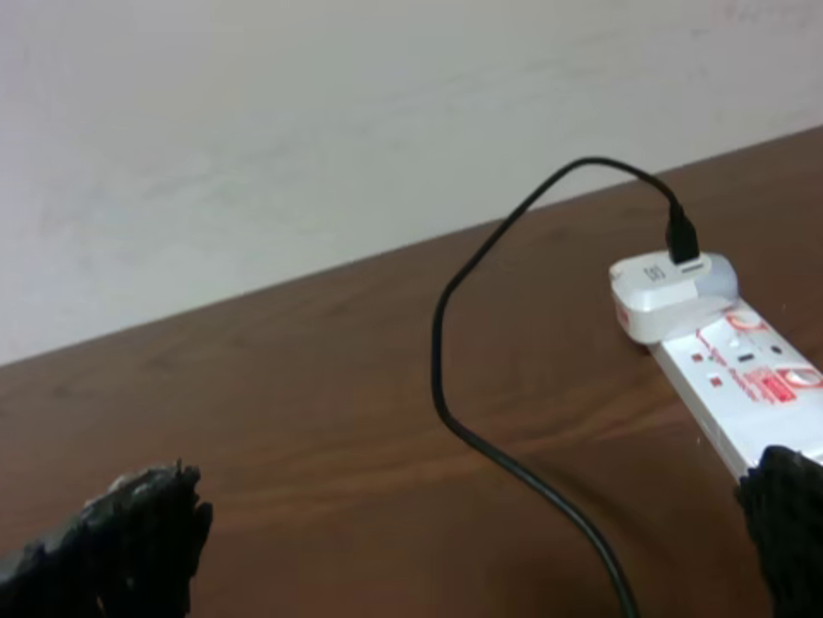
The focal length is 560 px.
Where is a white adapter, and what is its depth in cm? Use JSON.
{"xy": [762, 400], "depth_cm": 26.7}
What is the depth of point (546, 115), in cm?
55.6
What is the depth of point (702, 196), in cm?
49.7
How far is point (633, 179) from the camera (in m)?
0.568
